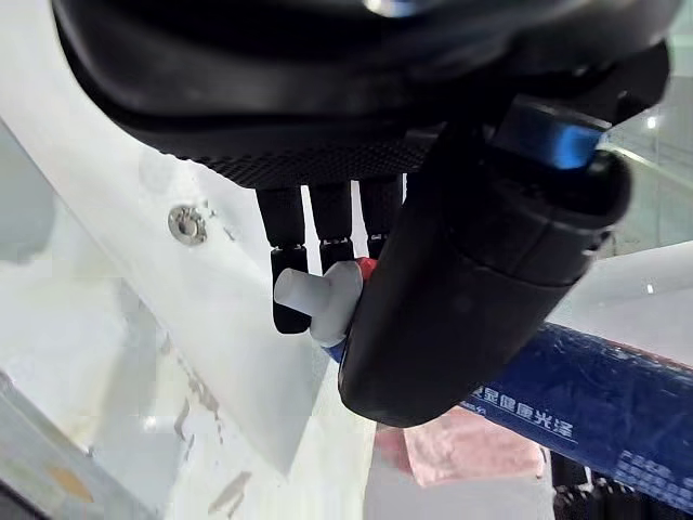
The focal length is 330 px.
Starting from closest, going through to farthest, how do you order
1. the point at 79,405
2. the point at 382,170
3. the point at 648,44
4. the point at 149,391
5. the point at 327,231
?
the point at 648,44
the point at 382,170
the point at 327,231
the point at 79,405
the point at 149,391

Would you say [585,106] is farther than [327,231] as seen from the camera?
No

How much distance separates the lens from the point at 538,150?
0.043 metres

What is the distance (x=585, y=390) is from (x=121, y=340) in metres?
0.253

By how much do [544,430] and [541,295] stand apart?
0.064 m

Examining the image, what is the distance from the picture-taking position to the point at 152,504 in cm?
21.3

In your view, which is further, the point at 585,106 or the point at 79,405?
the point at 79,405

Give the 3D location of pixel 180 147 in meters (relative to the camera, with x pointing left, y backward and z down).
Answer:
(0.035, -0.063, -0.024)

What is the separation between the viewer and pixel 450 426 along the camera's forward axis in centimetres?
73.8

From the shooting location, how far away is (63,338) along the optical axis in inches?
7.24

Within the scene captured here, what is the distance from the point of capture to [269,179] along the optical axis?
0.087 metres

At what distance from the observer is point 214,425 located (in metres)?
0.276

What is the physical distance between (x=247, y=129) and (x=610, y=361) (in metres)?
0.105

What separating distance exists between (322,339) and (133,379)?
0.187m

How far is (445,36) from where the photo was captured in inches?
1.61

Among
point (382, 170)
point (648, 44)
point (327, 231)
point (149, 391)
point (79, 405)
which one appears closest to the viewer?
point (648, 44)

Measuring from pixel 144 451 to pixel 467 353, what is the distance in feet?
0.808

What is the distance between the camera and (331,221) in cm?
13.9

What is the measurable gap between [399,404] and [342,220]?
0.275 feet

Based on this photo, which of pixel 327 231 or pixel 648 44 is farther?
pixel 327 231

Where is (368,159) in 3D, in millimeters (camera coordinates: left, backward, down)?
(-1, -75, -26)

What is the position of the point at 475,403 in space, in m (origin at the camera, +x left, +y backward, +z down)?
(-0.035, -0.102, 0.040)

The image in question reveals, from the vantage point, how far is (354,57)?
45mm
